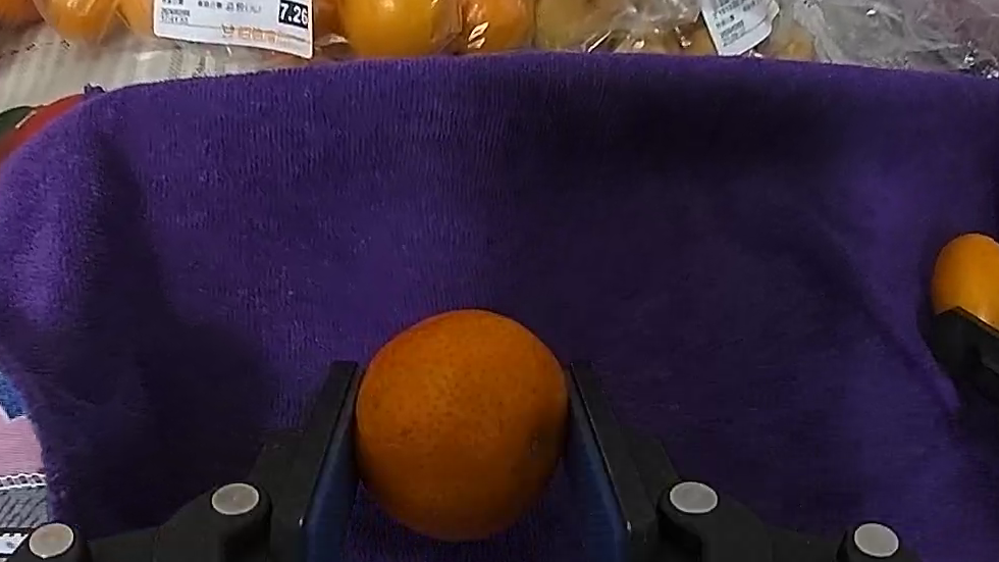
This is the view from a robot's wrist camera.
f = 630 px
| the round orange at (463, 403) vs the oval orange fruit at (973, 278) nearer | The round orange. |
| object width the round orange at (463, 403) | 34 millimeters. |
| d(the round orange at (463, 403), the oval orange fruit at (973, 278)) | 166 millimeters. |
